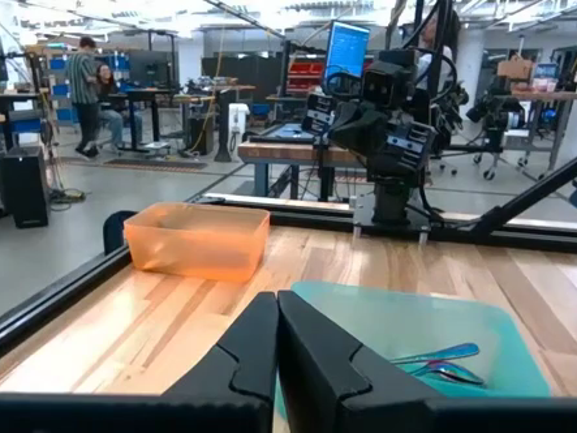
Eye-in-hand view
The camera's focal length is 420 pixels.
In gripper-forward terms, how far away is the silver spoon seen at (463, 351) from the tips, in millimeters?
217 millimeters
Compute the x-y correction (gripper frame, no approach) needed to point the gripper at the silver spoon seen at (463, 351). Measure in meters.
0.184 meters to the right, then 0.164 meters down
